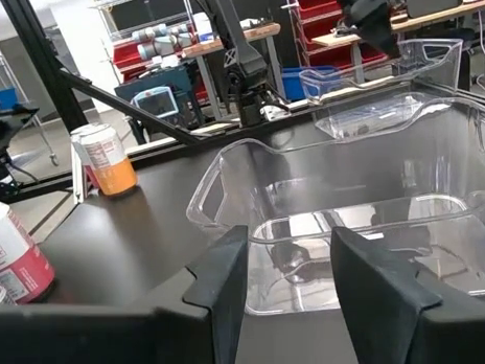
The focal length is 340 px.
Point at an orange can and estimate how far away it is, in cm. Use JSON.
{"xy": [100, 149], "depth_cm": 57.9}
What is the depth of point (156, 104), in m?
2.560
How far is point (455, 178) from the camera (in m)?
0.347
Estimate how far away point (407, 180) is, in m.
0.404
